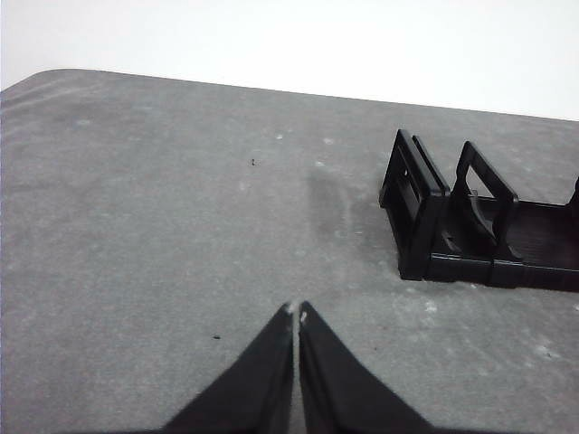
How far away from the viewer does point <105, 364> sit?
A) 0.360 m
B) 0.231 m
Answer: B) 0.231 m
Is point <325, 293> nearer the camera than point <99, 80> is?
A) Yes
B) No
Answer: A) Yes
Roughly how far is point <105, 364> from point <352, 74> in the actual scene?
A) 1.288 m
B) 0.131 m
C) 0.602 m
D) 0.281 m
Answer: C) 0.602 m
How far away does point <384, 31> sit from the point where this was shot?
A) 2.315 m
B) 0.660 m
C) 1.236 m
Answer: B) 0.660 m
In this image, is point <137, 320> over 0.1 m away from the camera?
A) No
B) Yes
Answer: B) Yes
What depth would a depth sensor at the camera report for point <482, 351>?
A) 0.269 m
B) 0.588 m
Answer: A) 0.269 m
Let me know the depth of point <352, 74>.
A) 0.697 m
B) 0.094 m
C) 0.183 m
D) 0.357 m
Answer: A) 0.697 m
